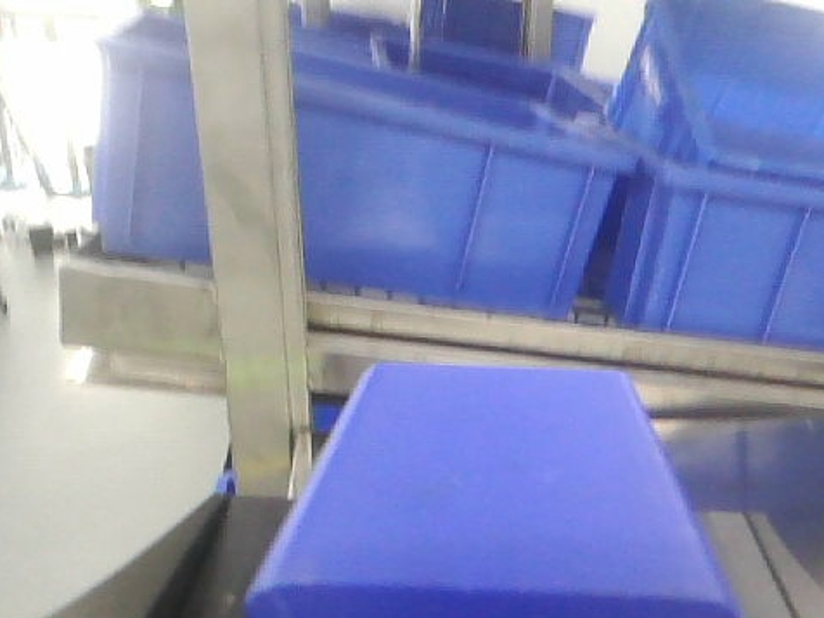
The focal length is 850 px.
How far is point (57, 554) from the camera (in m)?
1.802
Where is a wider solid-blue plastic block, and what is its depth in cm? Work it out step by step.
Pixel: (494, 615)
Edges: (250, 598), (731, 598)
Apparent span = 731 − 250 = 481 px
Real span ≈ 4.0 cm
Depth = focal length × real span ÷ apparent span = 850 × 4.0 ÷ 481 = 7.1 cm
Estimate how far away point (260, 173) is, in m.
0.604
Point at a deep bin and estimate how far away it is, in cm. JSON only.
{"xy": [449, 191], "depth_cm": 76.1}
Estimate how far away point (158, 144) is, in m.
0.671
